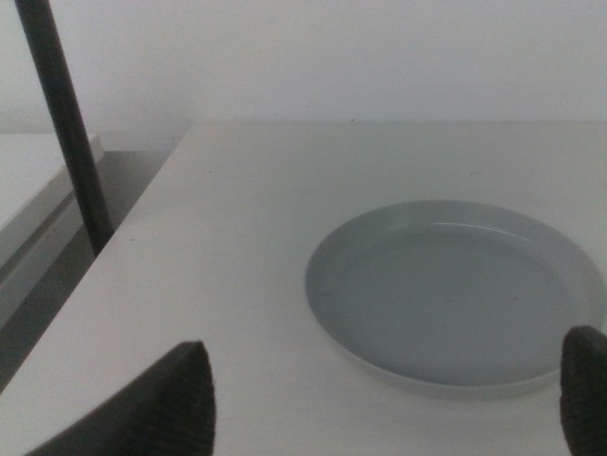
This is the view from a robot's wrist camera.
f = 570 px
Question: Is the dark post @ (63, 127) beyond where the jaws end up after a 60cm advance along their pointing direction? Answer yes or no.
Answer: No.

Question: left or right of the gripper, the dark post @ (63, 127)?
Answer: Left, as far as I can tell.

